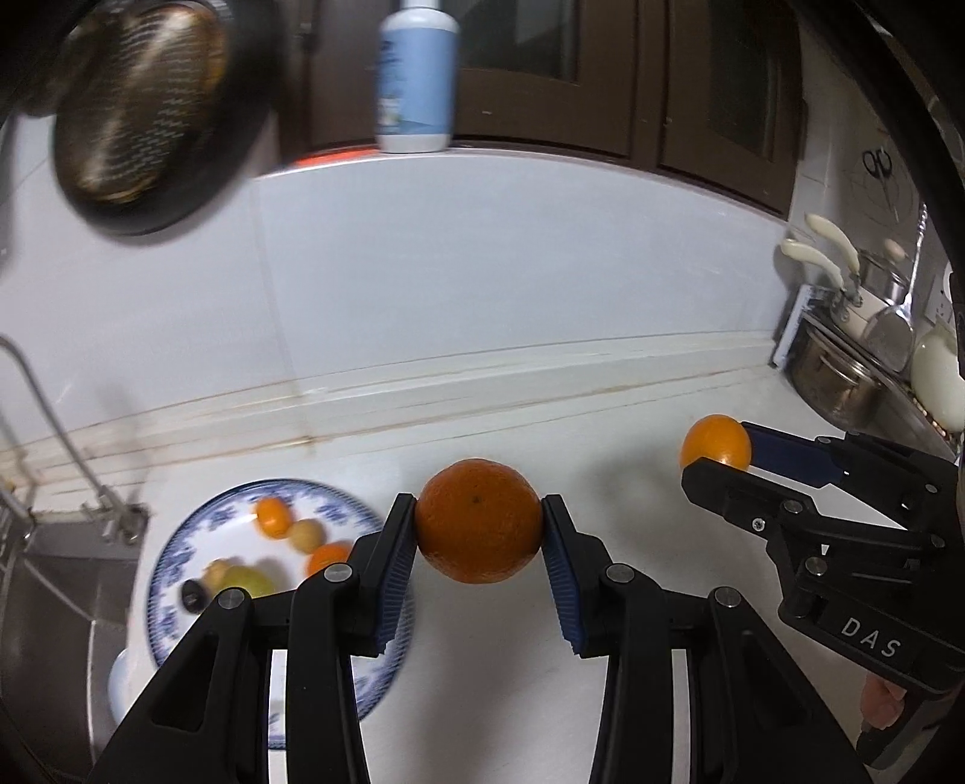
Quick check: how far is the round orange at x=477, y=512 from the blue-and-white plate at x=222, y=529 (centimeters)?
26.4 cm

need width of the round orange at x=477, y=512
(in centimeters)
3.8 cm

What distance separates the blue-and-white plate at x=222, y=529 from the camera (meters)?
0.242 m

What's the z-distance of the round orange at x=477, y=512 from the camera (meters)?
0.099 m

